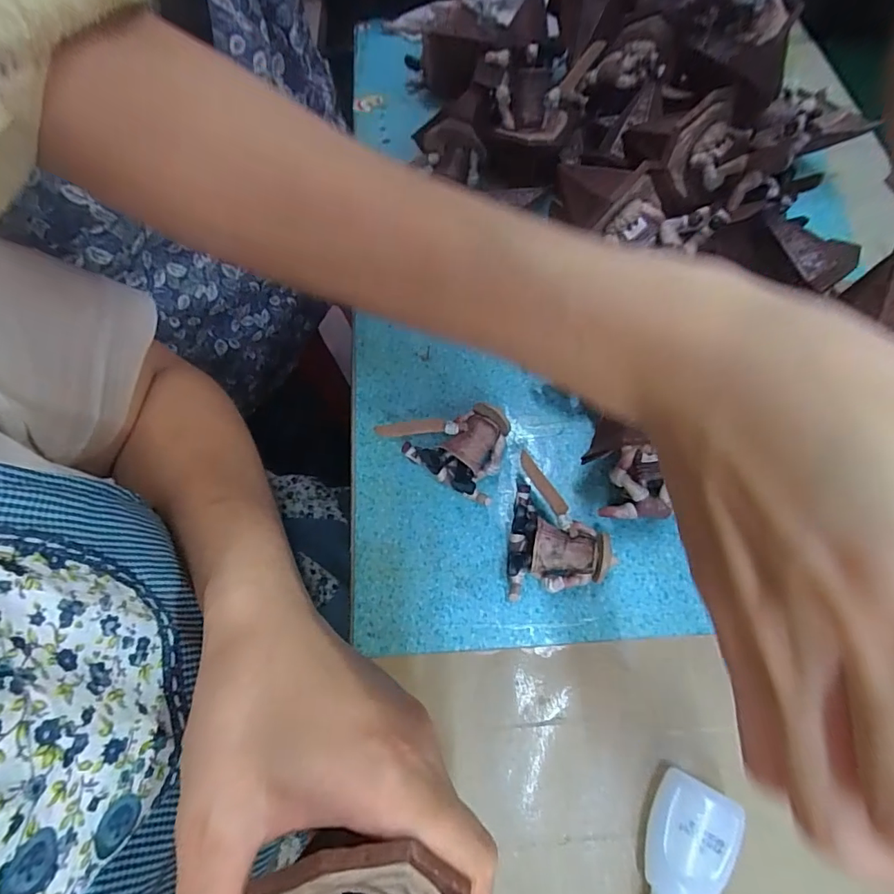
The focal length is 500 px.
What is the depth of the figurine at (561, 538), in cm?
28.8
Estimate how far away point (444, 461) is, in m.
0.298
